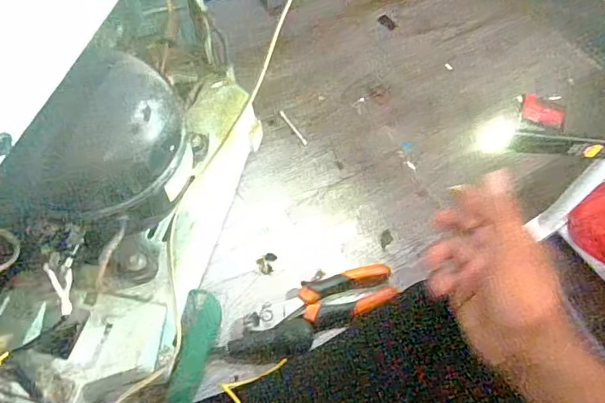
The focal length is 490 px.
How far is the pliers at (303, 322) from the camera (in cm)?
57.3
